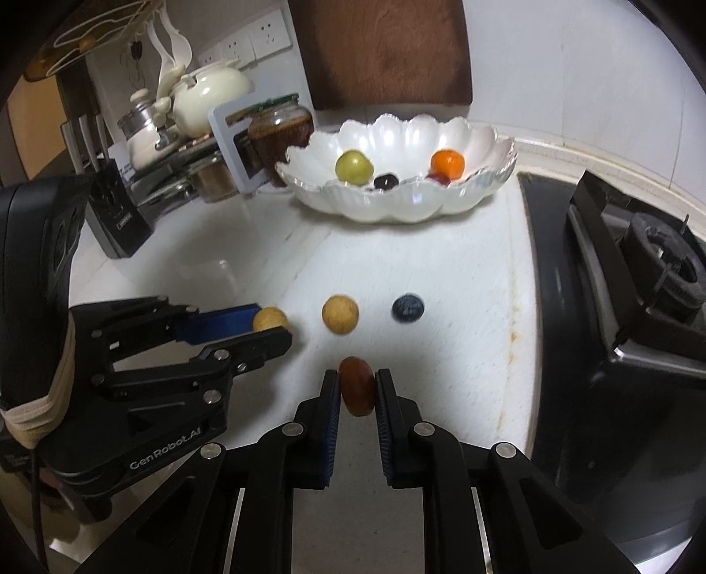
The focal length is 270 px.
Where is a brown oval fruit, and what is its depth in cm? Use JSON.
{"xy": [357, 392], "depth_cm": 11.1}
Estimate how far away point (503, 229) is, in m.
0.24
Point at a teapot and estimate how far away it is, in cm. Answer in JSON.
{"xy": [207, 97], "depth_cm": 30.0}
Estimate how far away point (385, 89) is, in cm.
31.7
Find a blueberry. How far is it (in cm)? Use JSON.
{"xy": [408, 307], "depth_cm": 18.3}
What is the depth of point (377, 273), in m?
0.23
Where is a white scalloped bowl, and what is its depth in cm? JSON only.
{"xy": [397, 208], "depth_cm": 21.5}
